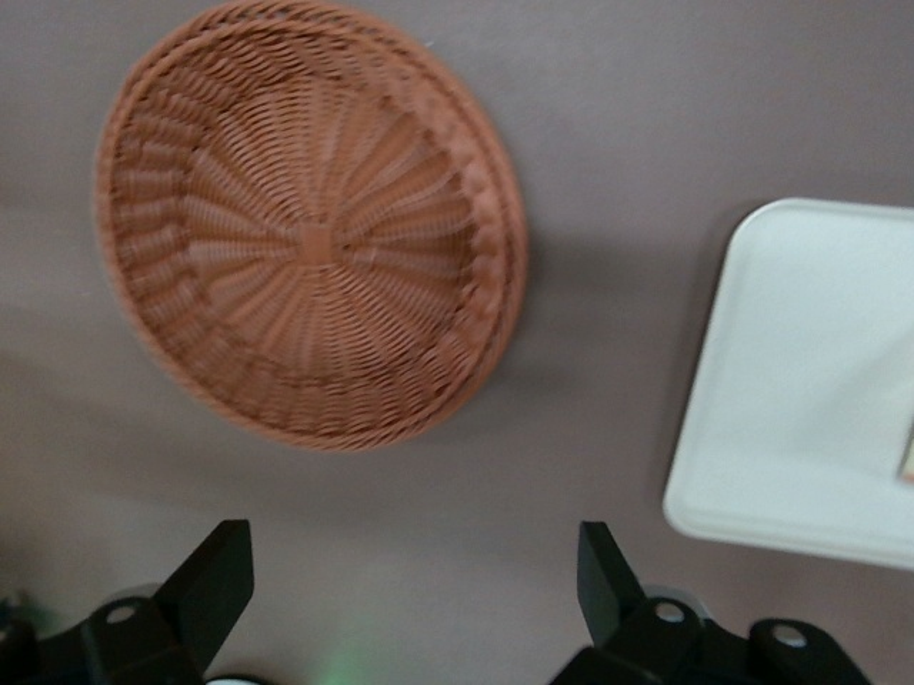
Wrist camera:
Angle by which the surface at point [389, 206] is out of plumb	89°
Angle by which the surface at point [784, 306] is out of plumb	90°
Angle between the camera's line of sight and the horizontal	68°
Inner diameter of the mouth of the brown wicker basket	275 millimetres
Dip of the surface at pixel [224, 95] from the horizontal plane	55°
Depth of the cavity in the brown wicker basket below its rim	45 millimetres
